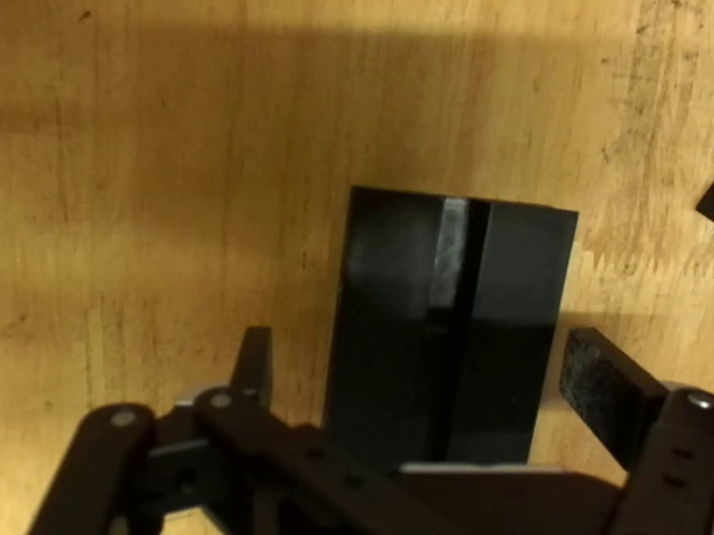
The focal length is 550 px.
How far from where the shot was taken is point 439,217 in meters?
0.161

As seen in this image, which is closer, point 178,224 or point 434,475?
point 434,475

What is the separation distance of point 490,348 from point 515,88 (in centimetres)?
7.7

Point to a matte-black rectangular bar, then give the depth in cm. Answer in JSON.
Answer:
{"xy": [404, 326], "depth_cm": 16.6}

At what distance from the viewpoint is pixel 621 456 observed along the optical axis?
5.35 inches

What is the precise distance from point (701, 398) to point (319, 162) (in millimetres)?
110

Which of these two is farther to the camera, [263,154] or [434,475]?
[263,154]

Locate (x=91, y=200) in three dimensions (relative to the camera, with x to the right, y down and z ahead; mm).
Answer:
(-79, -20, 157)

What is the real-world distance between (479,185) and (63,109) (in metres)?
0.124

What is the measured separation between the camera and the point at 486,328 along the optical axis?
0.166m

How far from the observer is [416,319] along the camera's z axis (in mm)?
166

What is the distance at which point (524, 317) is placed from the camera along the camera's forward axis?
0.546ft

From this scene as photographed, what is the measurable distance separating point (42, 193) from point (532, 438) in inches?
6.58

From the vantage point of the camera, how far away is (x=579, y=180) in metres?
0.170

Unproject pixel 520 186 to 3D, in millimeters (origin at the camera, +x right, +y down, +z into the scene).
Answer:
(49, -24, 169)

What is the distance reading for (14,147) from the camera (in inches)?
5.99

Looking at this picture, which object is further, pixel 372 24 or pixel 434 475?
pixel 372 24

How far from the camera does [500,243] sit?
0.530 feet
